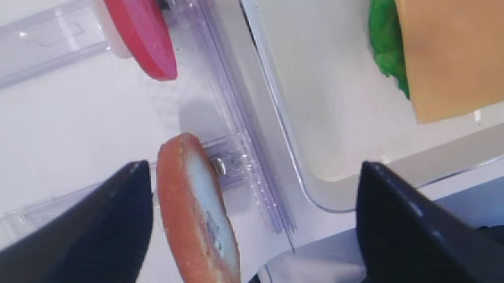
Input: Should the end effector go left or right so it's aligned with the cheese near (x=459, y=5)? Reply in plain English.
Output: The side of the gripper that the cheese near (x=459, y=5) is on is the right.
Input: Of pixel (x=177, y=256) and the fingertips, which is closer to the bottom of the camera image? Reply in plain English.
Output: Pixel (x=177, y=256) is nearer the bottom of the camera image than the fingertips.
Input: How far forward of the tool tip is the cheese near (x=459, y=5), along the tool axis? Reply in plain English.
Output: The gripper's remaining advance to be level with the cheese near (x=459, y=5) is 4.3 in.
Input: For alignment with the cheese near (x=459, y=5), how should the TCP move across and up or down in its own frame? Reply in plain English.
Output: In the gripper's frame, pointing the fingers straight at the cheese near (x=459, y=5) calls for a shift of 4.2 in to the right and 1.2 in up.
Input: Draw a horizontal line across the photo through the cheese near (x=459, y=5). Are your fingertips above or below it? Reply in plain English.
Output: In the photo, the fingertips are below the cheese near (x=459, y=5).
